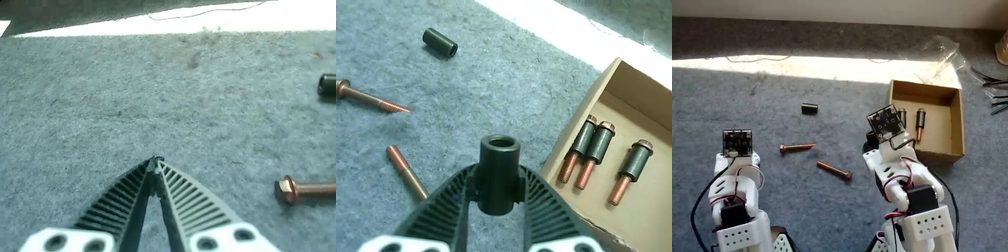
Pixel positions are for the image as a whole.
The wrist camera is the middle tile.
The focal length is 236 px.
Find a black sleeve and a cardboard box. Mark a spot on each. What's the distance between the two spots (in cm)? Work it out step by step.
Black sleeve: at (499, 171), depth ≈ 10.8 cm
Cardboard box: at (632, 83), depth ≈ 25.2 cm
Offset in the image plane ≈ 14.9 cm
Depth offset = 25.2 - 10.8 = 14.4 cm
Total distance = √(offset in the image plane² + depth offset²) = √(14.9² + 14.4²) = 20.7 cm
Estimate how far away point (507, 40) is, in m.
0.287
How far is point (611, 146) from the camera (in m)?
0.255
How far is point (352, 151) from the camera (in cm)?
21.5
